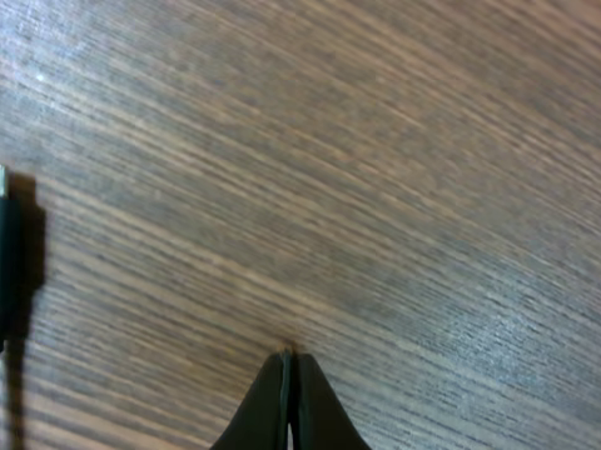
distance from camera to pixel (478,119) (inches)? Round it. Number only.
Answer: 4
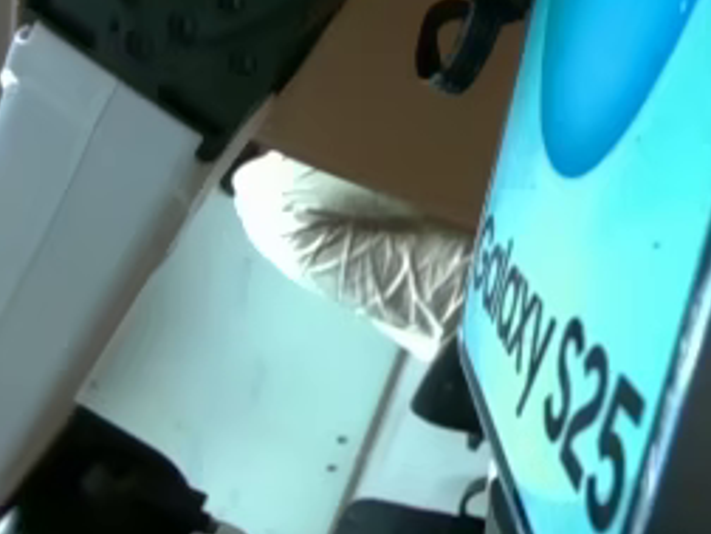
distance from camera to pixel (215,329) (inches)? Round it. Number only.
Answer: 126
